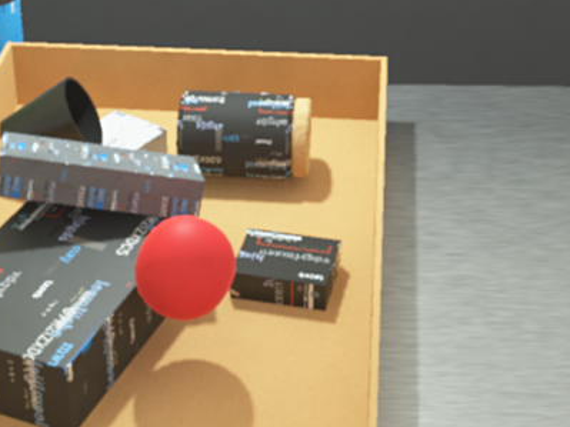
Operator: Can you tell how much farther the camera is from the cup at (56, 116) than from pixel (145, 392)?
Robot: The cup at (56, 116) is 0.20 meters farther back.
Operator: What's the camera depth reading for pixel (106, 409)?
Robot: About 1.05 meters.
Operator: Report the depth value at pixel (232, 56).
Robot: It's about 1.41 meters away.
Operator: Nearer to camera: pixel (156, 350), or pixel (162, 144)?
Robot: It's pixel (156, 350).
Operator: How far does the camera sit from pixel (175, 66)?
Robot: Somewhere near 1.42 meters.
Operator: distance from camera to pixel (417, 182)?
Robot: 1.34 meters from the camera.
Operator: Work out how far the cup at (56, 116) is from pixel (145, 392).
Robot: approx 0.32 meters
